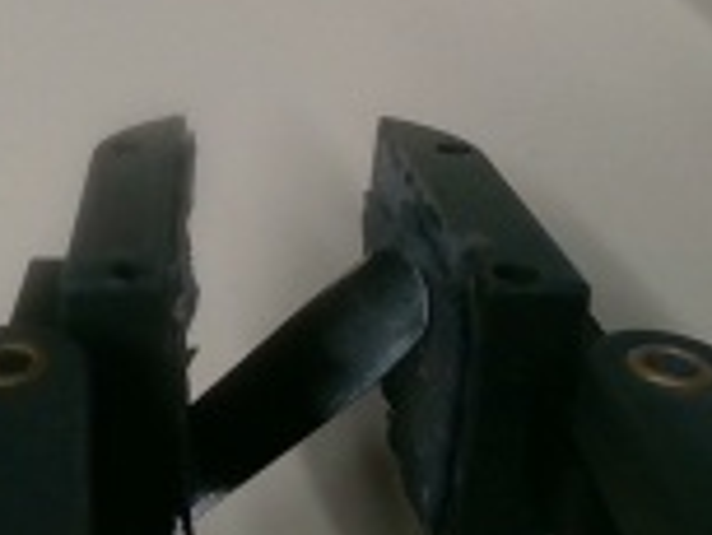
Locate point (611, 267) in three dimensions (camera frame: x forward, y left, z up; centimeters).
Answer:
(12.9, -3.0, 0.0)

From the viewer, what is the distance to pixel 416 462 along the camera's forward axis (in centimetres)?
9.1

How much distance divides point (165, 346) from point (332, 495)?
0.053m

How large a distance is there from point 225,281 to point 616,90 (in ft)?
0.189

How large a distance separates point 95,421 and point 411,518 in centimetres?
5.5

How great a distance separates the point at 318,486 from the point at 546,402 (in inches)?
1.99

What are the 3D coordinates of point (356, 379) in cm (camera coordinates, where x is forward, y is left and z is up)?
(8.5, 0.0, -0.9)

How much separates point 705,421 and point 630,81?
7.9 centimetres

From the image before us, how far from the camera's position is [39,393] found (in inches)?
2.62

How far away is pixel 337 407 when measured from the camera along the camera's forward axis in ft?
0.281

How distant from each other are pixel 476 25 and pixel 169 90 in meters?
0.047

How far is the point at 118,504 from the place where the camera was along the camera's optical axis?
0.075 m

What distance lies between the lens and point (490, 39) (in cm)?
14.6

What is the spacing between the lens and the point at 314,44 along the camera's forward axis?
152 mm

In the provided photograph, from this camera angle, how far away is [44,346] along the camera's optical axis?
0.071 m

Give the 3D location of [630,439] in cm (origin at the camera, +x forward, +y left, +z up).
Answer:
(6.8, -1.7, -1.0)

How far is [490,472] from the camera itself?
0.268 ft

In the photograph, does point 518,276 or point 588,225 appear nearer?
point 518,276

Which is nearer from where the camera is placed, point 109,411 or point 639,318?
point 109,411

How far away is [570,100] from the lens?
5.51 inches
